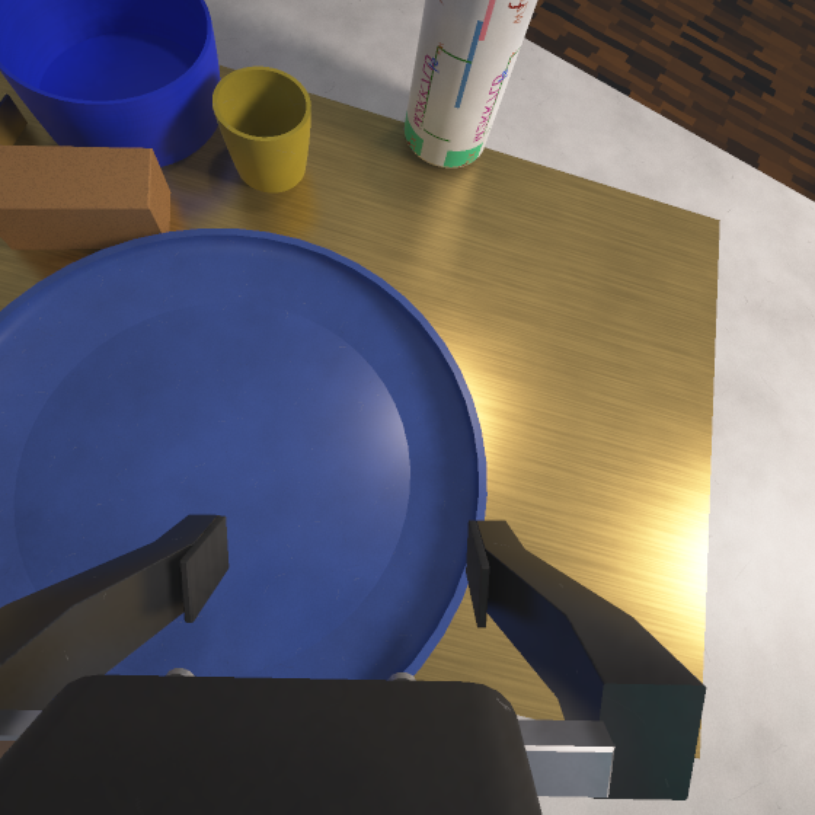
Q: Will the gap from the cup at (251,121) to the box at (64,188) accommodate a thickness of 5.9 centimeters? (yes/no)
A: no
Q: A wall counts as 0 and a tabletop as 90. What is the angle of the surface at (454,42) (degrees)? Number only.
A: 0
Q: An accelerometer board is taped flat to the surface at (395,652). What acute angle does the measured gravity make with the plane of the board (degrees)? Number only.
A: 63
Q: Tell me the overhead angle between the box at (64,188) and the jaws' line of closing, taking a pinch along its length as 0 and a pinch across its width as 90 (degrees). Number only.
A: 8
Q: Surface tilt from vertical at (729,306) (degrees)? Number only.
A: 90
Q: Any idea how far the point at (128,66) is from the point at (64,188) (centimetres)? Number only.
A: 11.9
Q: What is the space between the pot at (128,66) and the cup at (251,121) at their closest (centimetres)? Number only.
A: 1.2
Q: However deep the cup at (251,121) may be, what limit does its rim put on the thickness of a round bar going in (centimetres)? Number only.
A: 4.5
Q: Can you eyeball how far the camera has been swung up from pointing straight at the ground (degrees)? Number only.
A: 20
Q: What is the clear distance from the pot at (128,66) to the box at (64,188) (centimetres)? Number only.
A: 1.2
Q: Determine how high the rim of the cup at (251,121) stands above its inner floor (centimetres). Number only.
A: 3.9
